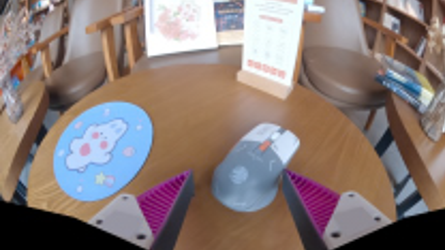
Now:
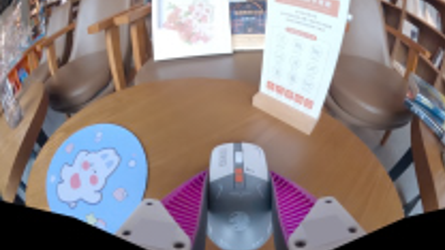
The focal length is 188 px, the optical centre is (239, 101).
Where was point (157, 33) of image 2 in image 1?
[149, 31]
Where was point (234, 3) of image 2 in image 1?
[218, 3]
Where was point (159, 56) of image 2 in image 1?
[152, 52]
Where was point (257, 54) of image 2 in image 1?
[239, 47]
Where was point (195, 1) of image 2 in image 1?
[183, 2]
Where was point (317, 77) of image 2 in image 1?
[286, 51]
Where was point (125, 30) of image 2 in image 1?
[118, 31]
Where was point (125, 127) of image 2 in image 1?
[130, 102]
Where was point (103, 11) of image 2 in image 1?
[96, 15]
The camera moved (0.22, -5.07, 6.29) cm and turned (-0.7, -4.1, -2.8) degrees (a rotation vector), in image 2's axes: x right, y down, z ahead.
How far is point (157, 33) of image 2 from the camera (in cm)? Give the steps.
Same point in image 1: (149, 31)
Lens distortion: too large to triangulate
Depth: about 58.8 cm
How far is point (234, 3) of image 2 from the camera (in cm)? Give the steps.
Same point in image 1: (218, 3)
Lens distortion: too large to triangulate
Depth: about 69.0 cm
